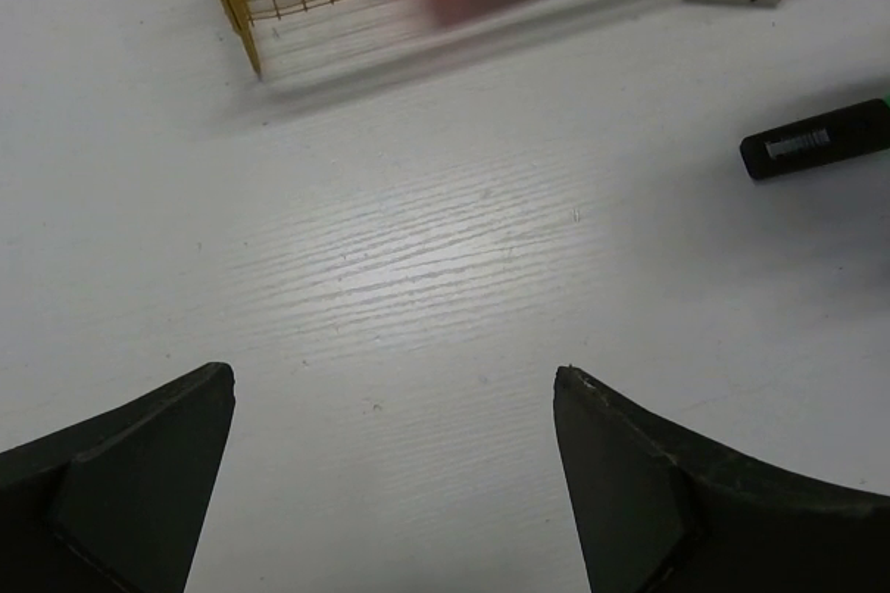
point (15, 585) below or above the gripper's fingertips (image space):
below
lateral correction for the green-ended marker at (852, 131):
right
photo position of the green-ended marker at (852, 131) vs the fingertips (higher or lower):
higher
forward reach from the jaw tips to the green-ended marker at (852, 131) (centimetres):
18.0
